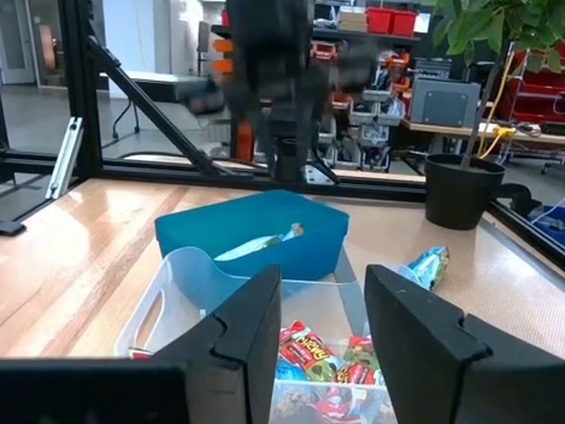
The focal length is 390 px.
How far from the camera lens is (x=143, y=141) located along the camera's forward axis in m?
3.544

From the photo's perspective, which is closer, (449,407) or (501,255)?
(449,407)

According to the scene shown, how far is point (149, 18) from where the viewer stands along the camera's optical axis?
406.0 centimetres

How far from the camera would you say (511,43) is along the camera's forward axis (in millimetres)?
462

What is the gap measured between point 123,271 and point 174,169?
338 millimetres

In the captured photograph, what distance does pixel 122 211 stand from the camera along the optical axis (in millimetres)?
565

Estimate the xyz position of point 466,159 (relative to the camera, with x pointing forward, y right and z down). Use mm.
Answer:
(587, 280, -80)

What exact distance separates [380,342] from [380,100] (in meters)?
2.070

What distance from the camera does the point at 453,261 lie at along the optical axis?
0.488 metres

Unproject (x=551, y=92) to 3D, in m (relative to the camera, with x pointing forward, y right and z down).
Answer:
(3.368, 2.368, -1.056)

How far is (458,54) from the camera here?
21.34 inches

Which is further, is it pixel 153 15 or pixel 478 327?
pixel 153 15

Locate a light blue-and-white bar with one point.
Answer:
(265, 245)

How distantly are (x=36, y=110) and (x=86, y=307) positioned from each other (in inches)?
168.81

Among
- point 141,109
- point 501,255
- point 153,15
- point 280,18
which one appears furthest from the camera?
point 153,15

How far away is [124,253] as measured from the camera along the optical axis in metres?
0.452

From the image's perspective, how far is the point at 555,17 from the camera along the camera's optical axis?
41.8cm

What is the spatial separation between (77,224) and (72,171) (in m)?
0.198
